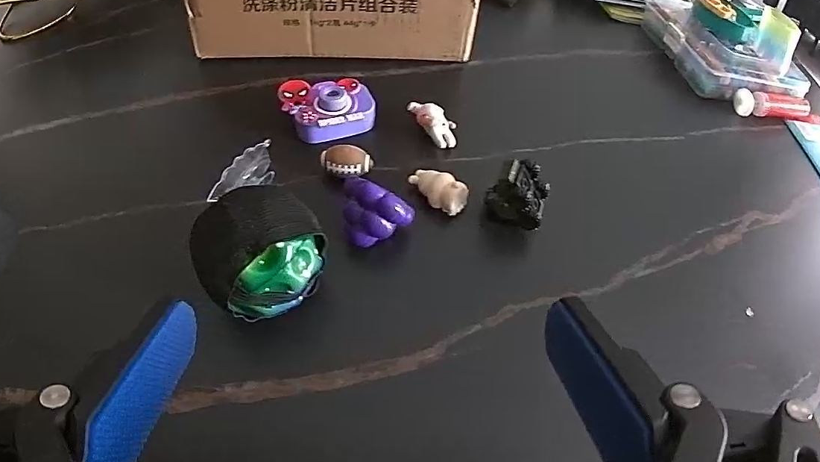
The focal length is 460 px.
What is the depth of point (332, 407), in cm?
18.8
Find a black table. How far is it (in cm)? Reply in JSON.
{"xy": [645, 248], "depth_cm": 24.7}
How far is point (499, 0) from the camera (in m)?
0.458
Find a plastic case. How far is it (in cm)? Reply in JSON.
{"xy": [727, 54], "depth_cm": 35.2}
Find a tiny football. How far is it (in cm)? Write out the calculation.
Pixel: (347, 162)
Opposite edges: (322, 165), (370, 156)
Span in the image = √((370 − 322)² + (165 − 156)²) = 49 px
True span ≈ 3.0 cm
Distance = focal length × true span ÷ span in the image = 460 × 3.0 ÷ 49 = 28.2 cm
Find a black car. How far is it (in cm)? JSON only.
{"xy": [518, 195], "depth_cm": 23.9}
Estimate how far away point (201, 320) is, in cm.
21.7
